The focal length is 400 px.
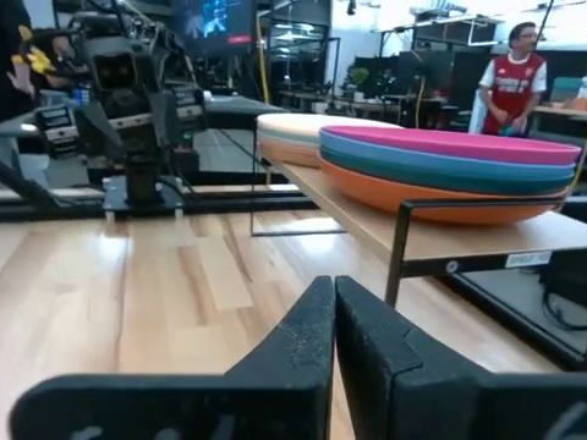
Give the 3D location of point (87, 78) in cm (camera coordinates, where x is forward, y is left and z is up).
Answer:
(45.5, 23.5, 16.1)

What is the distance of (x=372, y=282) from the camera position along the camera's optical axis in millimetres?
511

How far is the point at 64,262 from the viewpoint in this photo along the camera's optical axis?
1.657 ft

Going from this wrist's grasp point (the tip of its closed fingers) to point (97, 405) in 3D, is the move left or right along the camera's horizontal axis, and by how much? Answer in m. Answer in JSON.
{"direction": "left", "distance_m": 0.030}

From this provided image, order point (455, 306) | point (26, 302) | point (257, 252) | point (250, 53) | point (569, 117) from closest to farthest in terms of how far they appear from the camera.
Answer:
point (26, 302) < point (455, 306) < point (257, 252) < point (250, 53) < point (569, 117)

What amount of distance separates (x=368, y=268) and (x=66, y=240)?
429 millimetres

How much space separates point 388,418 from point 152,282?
0.449 meters

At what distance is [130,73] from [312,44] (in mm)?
4206

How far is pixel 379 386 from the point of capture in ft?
0.219

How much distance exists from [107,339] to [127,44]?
1.051ft

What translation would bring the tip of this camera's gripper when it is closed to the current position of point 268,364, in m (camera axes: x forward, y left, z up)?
(-0.049, 0.017, -0.003)

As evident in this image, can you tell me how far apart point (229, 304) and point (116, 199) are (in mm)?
336

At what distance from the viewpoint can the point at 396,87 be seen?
395.4 centimetres

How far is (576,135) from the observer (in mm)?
3036

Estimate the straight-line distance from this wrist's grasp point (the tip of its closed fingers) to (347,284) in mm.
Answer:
10

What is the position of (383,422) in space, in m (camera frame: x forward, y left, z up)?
(0.065, -0.015, -0.034)

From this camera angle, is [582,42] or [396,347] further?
[582,42]

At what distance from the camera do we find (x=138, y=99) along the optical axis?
467mm

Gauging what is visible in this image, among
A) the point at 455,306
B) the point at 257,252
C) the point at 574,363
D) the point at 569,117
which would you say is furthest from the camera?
the point at 569,117

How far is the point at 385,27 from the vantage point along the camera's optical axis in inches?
167.60

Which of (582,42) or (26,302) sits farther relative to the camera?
(582,42)

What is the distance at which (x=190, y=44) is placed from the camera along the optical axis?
130.7 cm

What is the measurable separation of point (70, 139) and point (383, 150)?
1.178ft

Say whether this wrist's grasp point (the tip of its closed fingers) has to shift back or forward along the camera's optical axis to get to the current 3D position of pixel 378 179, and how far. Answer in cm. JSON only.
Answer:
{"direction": "forward", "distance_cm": 15.8}

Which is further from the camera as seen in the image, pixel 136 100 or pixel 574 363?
pixel 136 100

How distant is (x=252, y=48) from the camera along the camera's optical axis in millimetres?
1057

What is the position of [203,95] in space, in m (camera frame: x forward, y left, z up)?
(0.494, 0.111, 0.154)
